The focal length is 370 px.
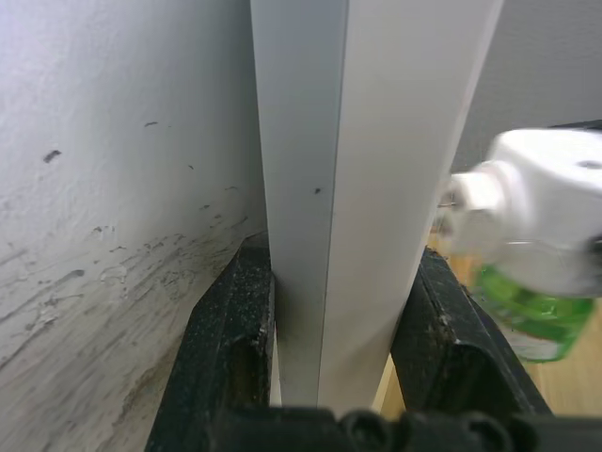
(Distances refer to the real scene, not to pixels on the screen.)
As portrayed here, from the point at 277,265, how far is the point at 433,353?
0.032m

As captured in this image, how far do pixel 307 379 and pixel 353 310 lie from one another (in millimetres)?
27

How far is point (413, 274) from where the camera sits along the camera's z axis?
0.225 ft

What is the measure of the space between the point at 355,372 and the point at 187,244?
0.169 ft

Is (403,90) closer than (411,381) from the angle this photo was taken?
Yes

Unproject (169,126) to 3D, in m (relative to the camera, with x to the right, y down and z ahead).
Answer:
(-0.028, -0.020, 0.078)

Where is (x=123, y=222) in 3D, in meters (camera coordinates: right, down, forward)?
(-0.037, 0.000, 0.078)

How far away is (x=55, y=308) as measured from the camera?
0.071 meters

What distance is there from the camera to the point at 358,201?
57 mm

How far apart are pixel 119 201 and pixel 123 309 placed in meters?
0.026

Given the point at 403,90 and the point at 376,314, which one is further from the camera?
the point at 376,314

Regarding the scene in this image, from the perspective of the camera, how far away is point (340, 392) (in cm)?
8.9

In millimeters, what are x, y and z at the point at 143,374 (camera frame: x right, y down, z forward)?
(-42, 40, 98)

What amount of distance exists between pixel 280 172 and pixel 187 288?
55 mm

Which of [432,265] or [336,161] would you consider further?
[432,265]

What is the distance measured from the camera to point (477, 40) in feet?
0.169

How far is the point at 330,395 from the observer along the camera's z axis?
0.089m

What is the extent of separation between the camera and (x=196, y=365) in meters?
0.057

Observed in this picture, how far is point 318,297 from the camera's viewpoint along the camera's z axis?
6.7cm

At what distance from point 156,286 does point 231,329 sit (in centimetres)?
3.8

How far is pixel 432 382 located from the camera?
65 millimetres
